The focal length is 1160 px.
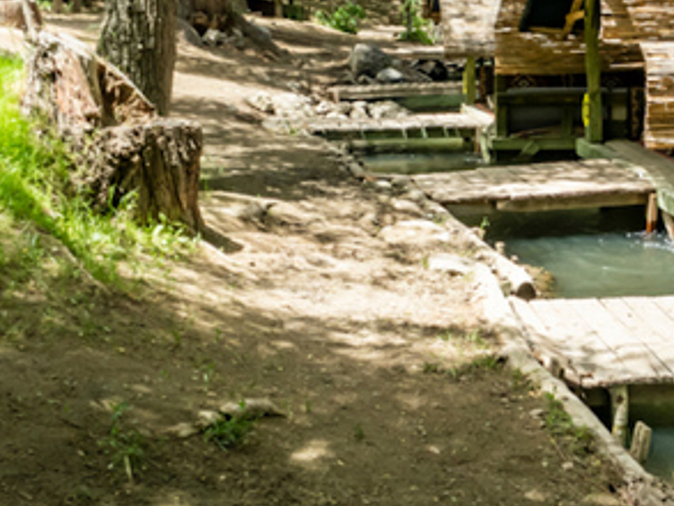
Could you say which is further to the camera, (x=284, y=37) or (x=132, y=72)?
(x=284, y=37)

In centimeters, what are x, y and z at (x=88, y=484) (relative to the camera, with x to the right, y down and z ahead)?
(-95, 91, 473)

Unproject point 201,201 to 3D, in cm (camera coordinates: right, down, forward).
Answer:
(-106, -41, 973)

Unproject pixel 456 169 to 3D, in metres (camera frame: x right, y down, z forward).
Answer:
(1.61, -1.12, 15.61)

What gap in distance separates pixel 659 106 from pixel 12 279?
621 centimetres

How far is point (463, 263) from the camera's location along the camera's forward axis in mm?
9242

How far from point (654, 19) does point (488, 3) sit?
6944mm

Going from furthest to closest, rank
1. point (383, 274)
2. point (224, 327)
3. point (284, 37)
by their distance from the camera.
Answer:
point (284, 37) > point (383, 274) > point (224, 327)

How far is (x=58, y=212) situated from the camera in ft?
24.2

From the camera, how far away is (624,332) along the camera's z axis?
7.82 meters

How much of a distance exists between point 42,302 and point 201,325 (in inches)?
39.3

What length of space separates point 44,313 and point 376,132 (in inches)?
404

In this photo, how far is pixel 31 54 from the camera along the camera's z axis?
8754 millimetres

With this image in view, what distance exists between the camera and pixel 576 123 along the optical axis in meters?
15.5

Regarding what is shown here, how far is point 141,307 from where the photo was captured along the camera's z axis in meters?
6.82

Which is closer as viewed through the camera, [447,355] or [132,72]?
[447,355]

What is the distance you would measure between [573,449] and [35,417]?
2524 millimetres

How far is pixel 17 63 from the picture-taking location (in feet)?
33.1

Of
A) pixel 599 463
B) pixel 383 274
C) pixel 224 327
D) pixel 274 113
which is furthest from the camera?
pixel 274 113

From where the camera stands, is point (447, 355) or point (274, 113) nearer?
point (447, 355)

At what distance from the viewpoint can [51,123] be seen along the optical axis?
27.2 feet

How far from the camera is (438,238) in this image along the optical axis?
10243mm

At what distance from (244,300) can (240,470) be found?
259cm
